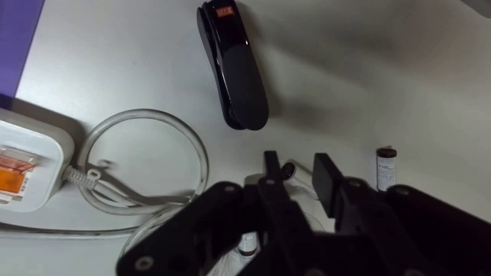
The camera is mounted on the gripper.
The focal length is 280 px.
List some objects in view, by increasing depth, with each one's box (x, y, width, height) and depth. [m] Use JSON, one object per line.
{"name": "white power strip", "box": [0, 109, 74, 103], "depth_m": 0.242}
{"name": "purple folder", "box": [0, 0, 44, 108], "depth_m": 0.247}
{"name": "black stapler", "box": [197, 0, 72, 130], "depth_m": 0.272}
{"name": "white cable", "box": [0, 109, 208, 144], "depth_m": 0.276}
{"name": "small labeled vial", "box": [281, 159, 38, 41], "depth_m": 0.353}
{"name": "small labeled vial", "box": [376, 147, 21, 45], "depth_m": 0.385}

